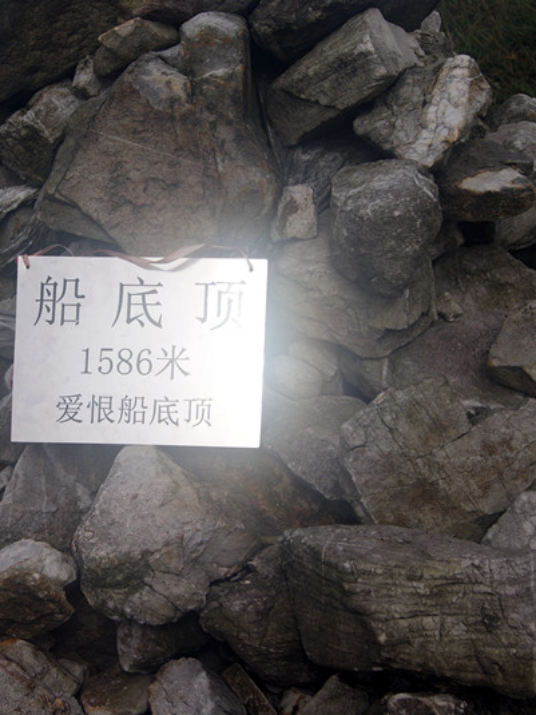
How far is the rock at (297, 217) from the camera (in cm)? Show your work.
Endpoints: (295, 184), (295, 241)
Real size ≈ 9.3 cm
Apparent size = 241 − 184 = 57 px
Focal length ≈ 1540 px
Distance = focal length × real size / apparent size = 1540 × 9.3 / 57 = 251.3 cm
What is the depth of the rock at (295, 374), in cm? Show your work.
Endpoints: (266, 365), (324, 389)
Real size ≈ 10.3 cm
Apparent size = √((324 − 266)² + (389 − 365)²) = 63 px
Distance = focal length × real size / apparent size = 1540 × 10.3 / 63 = 251.8 cm
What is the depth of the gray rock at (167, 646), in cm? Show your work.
Endpoints: (116, 648), (208, 639)
Real size ≈ 15.3 cm
Apparent size = √((208 − 116)² + (648 − 639)²) = 92 px
Distance = focal length × real size / apparent size = 1540 × 15.3 / 92 = 256.1 cm
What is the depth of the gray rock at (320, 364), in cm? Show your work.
Endpoints: (300, 339), (342, 391)
Real size ≈ 11.0 cm
Apparent size = √((342 − 300)² + (391 − 339)²) = 67 px
Distance = focal length × real size / apparent size = 1540 × 11.0 / 67 = 252.8 cm
